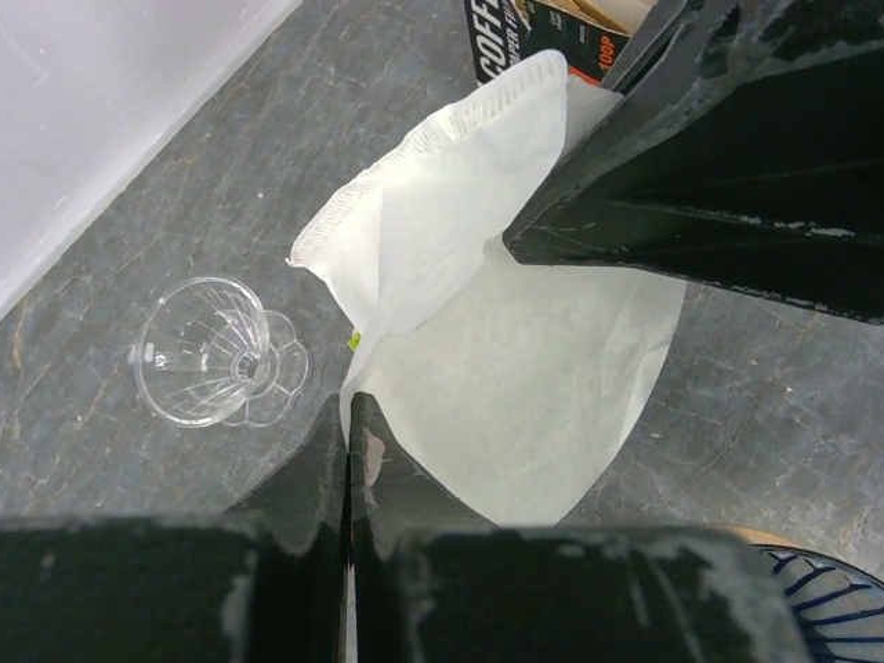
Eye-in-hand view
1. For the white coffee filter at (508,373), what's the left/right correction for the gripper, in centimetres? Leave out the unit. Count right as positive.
4.2
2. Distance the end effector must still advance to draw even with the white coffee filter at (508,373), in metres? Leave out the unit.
0.012
